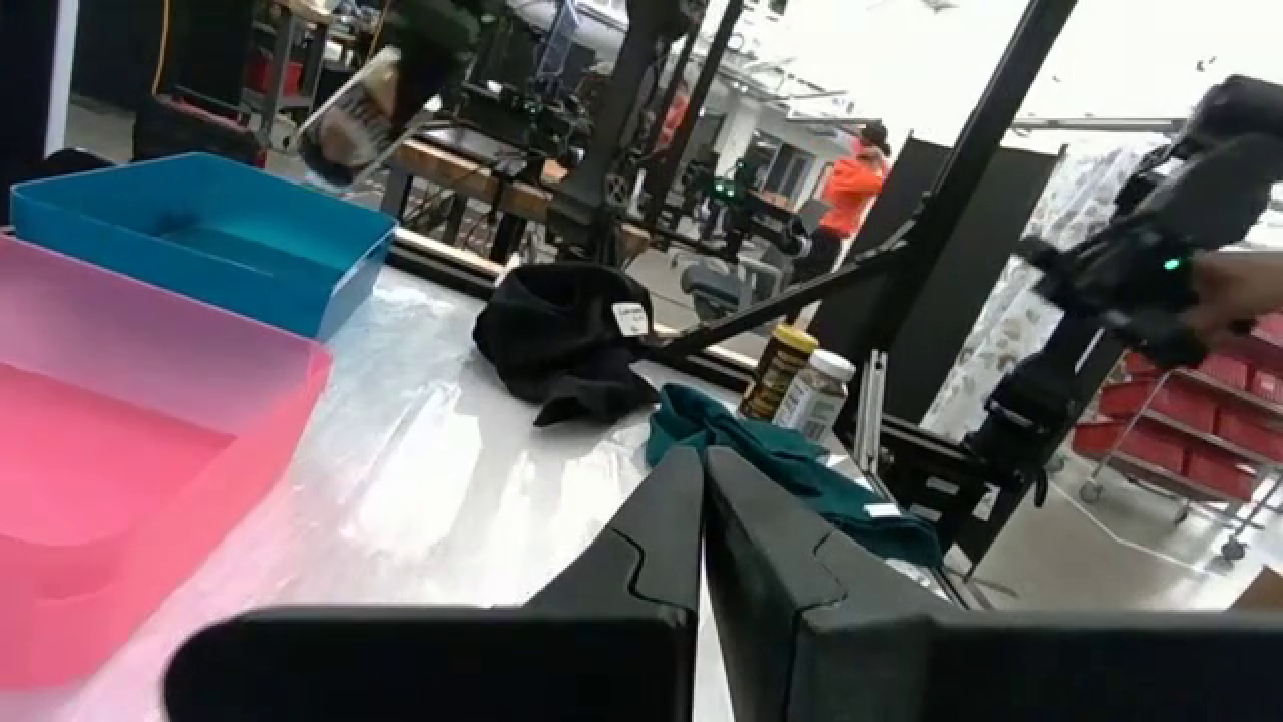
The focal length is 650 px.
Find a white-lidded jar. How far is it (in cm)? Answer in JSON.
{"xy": [812, 402], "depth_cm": 64.2}
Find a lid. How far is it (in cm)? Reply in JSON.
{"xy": [826, 362], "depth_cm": 64.0}
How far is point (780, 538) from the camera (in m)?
0.072
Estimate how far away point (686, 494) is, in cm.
8.5
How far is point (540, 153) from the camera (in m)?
1.839
